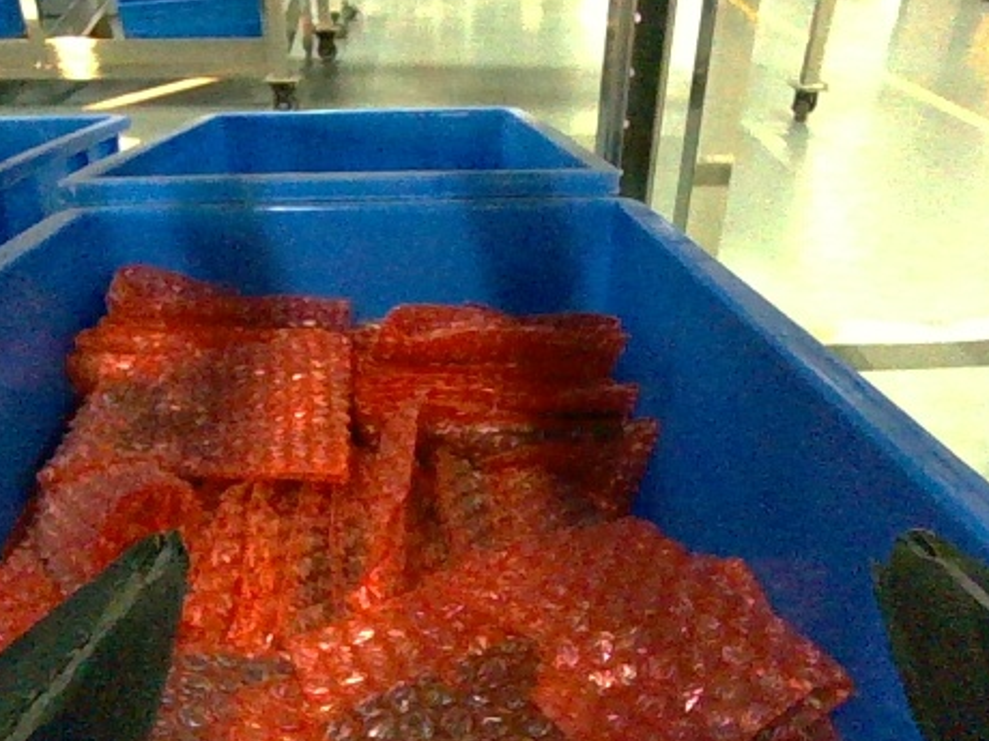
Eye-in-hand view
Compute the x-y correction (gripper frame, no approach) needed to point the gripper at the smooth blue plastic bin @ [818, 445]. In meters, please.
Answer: 0.107 m to the right and 0.090 m down
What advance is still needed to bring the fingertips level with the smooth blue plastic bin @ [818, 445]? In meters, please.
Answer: approx. 0.150 m
